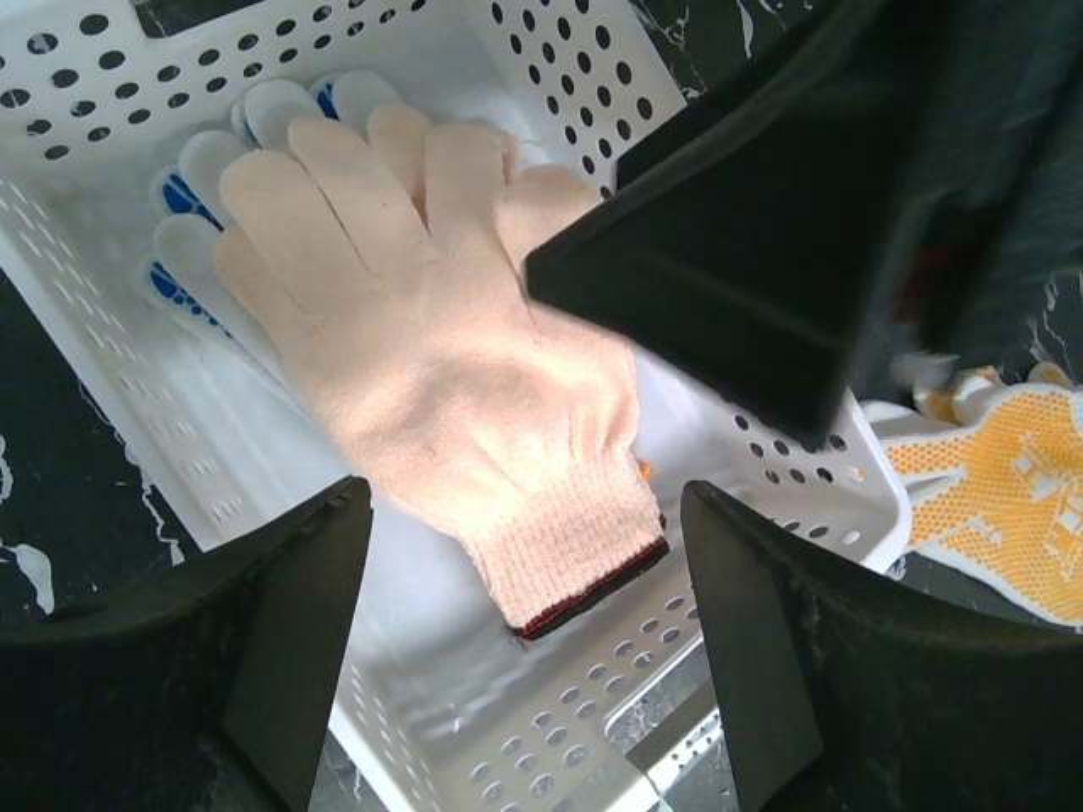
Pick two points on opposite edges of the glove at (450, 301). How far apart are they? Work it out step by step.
Physical span ≈ 20.7 cm
Edges: (329, 122), (635, 574)
Apparent span = √((635 − 329)² + (574 − 122)²) = 546 px
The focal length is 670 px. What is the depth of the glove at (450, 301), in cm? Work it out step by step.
Depth = focal length × physical span ÷ apparent span = 670 × 20.7 ÷ 546 = 25.4 cm
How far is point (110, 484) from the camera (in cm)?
24.0
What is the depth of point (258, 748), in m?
0.089
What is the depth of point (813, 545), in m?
0.102
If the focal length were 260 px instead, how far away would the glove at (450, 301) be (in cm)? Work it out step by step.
Depth = focal length × physical span ÷ apparent span = 260 × 20.7 ÷ 546 = 9.9 cm
